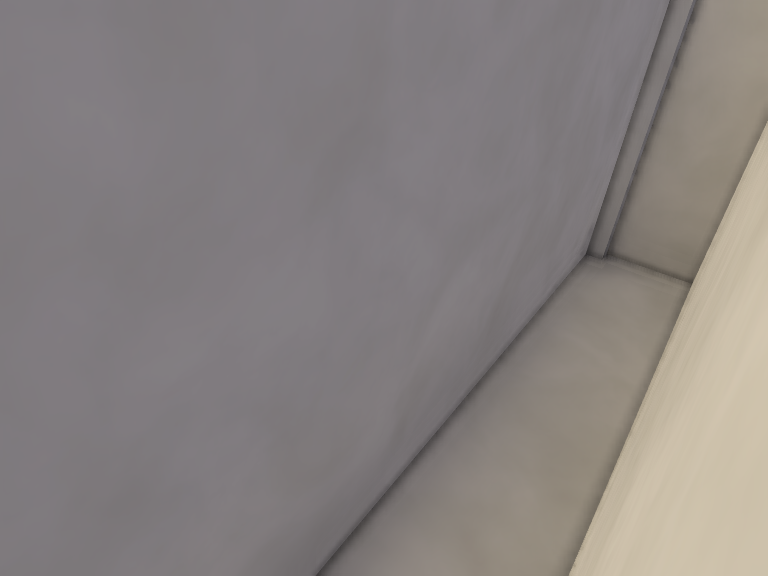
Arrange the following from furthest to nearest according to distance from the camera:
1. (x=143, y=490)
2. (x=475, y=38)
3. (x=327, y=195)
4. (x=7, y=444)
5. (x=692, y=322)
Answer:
1. (x=475, y=38)
2. (x=692, y=322)
3. (x=327, y=195)
4. (x=143, y=490)
5. (x=7, y=444)

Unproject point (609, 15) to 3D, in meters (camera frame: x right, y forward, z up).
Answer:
(0.625, 1.597, 0.755)

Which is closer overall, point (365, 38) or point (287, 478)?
point (365, 38)

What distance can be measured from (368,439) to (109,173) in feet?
2.992

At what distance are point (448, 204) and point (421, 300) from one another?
213 millimetres

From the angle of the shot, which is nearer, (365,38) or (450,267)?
(365,38)

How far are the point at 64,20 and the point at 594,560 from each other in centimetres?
72.9

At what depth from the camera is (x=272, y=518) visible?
102.4cm

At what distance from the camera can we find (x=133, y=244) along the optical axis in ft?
1.803

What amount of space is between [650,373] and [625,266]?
0.804 meters

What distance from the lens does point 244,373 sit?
0.783 meters

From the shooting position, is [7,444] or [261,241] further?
[261,241]

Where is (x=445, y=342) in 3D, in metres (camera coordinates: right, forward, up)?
(0.157, 1.476, -0.140)

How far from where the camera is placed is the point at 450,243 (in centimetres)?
124.2

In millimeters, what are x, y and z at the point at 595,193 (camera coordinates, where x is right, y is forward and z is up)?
(888, 2422, 397)

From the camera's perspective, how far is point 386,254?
1.006 metres

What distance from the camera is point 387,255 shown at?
101.1cm

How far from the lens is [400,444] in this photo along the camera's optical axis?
1484 millimetres

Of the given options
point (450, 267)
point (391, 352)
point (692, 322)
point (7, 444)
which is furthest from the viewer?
point (450, 267)

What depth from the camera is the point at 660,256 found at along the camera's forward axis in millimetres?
2686

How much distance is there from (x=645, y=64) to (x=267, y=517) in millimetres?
2186

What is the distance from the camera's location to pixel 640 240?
270.7 cm

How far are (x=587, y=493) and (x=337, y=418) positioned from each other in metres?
0.881
